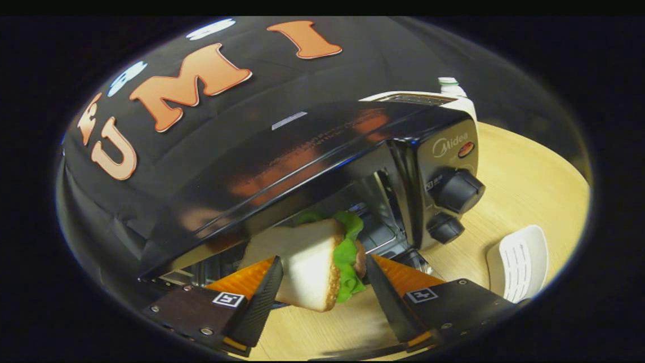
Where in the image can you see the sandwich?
(314,262)

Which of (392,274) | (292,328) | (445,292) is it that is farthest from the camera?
(292,328)

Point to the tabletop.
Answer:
(525, 184)

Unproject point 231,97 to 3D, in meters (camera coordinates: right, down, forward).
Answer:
(-0.242, -0.266, 0.408)

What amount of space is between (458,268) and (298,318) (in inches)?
8.38

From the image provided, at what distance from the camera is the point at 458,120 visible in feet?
0.26

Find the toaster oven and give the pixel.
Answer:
[317, 171]

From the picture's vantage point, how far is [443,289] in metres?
0.06

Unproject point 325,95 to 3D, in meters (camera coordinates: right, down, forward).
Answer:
(0.008, -0.282, 0.474)

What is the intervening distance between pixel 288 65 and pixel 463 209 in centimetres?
53.3

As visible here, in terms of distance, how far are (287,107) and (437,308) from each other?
53.5 centimetres

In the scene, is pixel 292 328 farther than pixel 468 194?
Yes

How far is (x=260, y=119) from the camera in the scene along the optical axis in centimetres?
46.7

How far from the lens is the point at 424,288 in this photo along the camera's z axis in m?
0.07

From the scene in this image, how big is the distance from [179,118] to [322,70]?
1.430 feet

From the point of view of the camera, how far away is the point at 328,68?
0.44m

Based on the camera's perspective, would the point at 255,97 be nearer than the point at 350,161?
No

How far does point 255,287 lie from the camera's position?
88 millimetres

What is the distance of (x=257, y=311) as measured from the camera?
2.89 inches

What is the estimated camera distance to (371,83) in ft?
1.57
